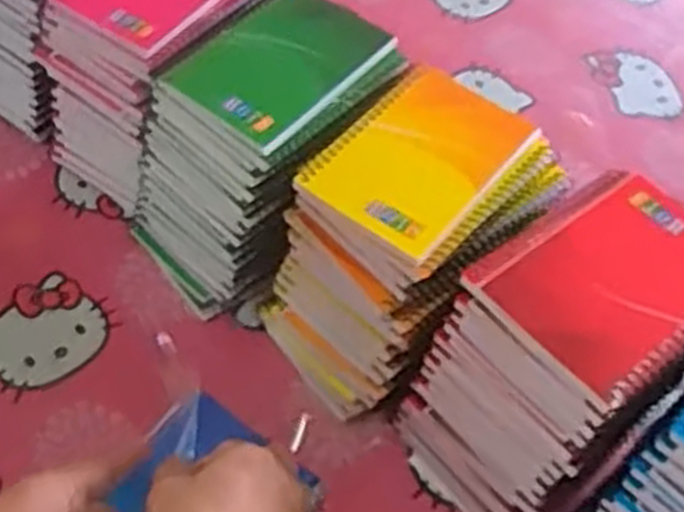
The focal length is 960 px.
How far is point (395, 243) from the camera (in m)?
0.540
